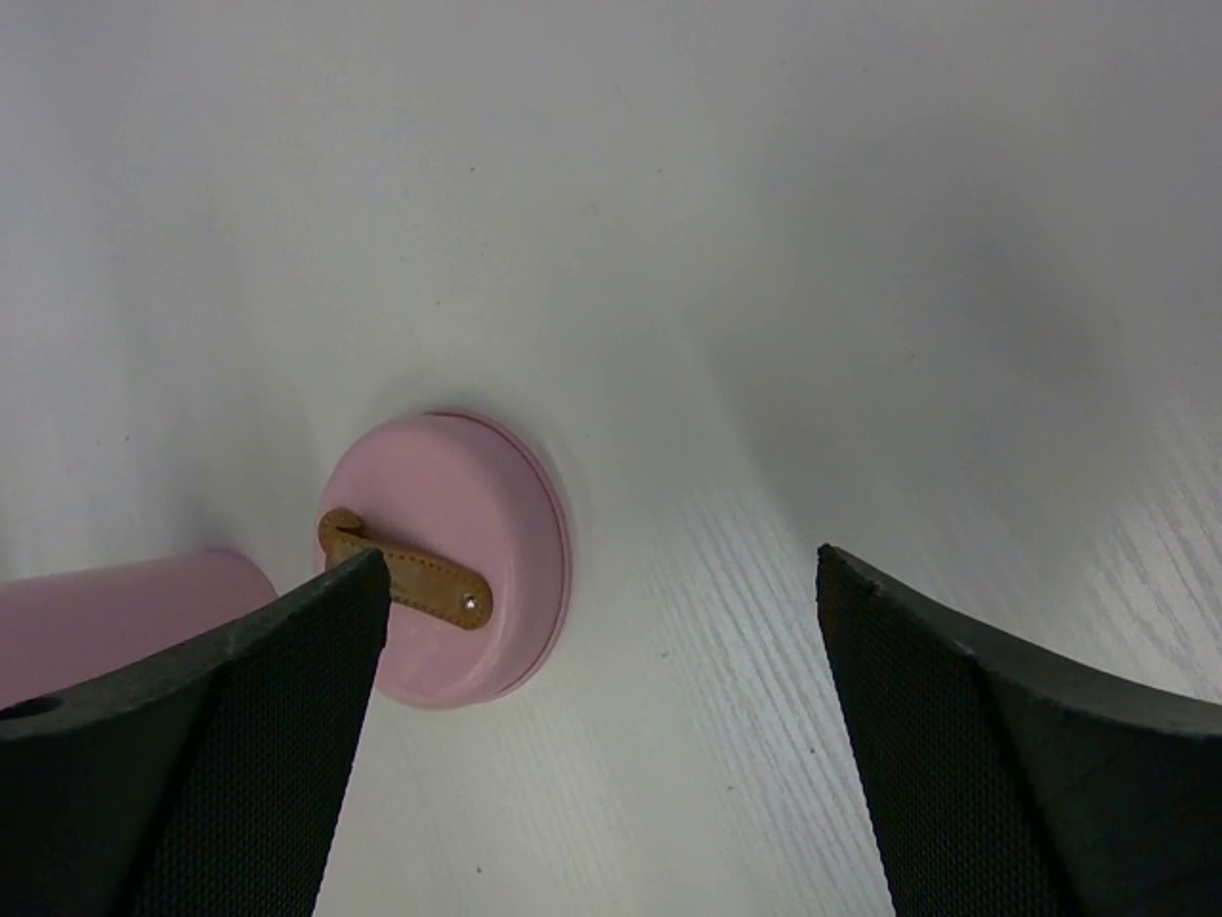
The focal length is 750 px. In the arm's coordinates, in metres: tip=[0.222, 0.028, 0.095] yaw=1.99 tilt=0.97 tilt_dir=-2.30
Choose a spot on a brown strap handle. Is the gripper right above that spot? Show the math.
Brown strap handle: pixel (451, 593)
Going straight down, the gripper lands at: (741, 527)
Offset right in the image ~ -0.089 m
Offset up in the image ~ -0.023 m
Image right, in the arm's axes = (cos(yaw), sin(yaw)) = (cos(1.99), sin(1.99)) = (-0.407, 0.913)
Image up, in the arm's axes = (-sin(yaw), cos(yaw)) = (-0.913, -0.407)
Move = offset right * image right + offset up * image up = -0.089 * (-0.407, 0.913) + (-0.023) * (-0.913, -0.407) = (0.057, -0.072) m
Target = tip + move = (0.222, 0.028) + (0.057, -0.072) = (0.279, -0.044) m
Length of the move = sqrt(0.057**2 + (-0.072)**2) = 0.092 m
Lined up (within 0.02 m)? 0.092 >= 0.02, so no
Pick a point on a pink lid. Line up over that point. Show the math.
Pink lid: pixel (447, 486)
Going straight down, the gripper lands at: (741, 527)
Offset right in the image ~ -0.092 m
Offset up in the image ~ 0.012 m
Image right, in the arm's axes = (cos(yaw), sin(yaw)) = (cos(1.99), sin(1.99)) = (-0.407, 0.913)
Image up, in the arm's axes = (-sin(yaw), cos(yaw)) = (-0.913, -0.407)
Move = offset right * image right + offset up * image up = -0.092 * (-0.407, 0.913) + 0.012 * (-0.913, -0.407) = (0.026, -0.089) m
Target = tip + move = (0.222, 0.028) + (0.026, -0.089) = (0.248, -0.061) m
Length of the move = sqrt(0.026**2 + (-0.089)**2) = 0.093 m
Lined up before the move (within 0.02 m)? 0.093 >= 0.02, so no
